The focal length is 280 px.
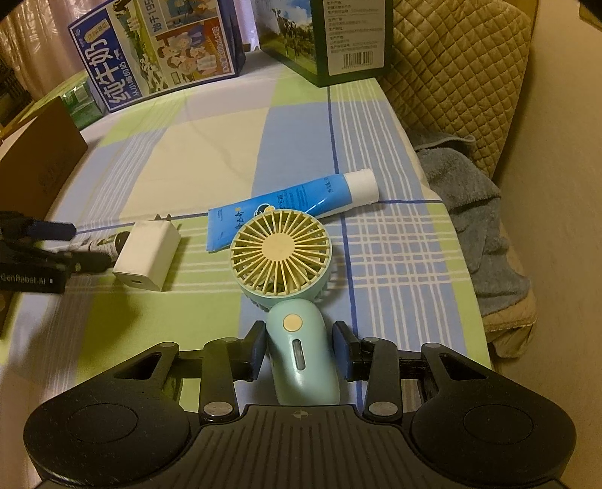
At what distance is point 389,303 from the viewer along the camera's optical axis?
0.178m

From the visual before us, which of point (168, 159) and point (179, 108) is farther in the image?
point (179, 108)

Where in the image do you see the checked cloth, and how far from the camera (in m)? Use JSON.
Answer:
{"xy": [211, 151], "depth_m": 0.283}

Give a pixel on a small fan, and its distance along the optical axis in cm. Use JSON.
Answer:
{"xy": [280, 256], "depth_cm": 14.9}

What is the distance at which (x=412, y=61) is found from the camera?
1.349ft

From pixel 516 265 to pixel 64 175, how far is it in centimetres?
88.1

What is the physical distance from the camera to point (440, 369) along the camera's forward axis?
0.230 ft

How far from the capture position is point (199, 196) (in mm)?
248

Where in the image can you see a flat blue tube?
[294,203]

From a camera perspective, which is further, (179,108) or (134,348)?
(179,108)

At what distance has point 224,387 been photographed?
0.067 metres

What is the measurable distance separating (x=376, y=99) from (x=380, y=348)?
1.084 ft

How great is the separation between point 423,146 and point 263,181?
427 mm

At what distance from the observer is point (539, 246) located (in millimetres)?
529

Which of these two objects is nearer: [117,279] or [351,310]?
[351,310]

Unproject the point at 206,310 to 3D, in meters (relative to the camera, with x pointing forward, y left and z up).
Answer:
(0.188, 0.066, -0.035)

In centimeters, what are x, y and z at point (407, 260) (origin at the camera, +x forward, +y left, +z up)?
(19.3, -7.7, 0.0)

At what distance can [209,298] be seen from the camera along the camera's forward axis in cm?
19.3

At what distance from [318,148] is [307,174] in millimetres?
39

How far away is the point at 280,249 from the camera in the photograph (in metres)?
0.151
